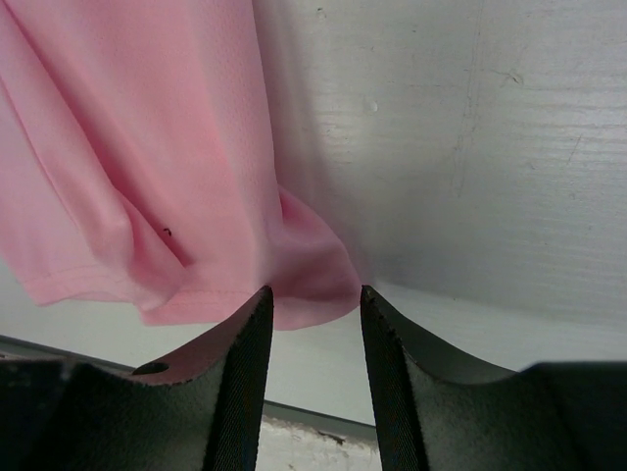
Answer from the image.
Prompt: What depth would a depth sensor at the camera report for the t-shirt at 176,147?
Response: 14.9 cm

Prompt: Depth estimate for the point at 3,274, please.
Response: 25.4 cm

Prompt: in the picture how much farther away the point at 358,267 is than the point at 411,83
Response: 4.2 cm

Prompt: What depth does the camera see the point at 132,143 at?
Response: 15.3 cm

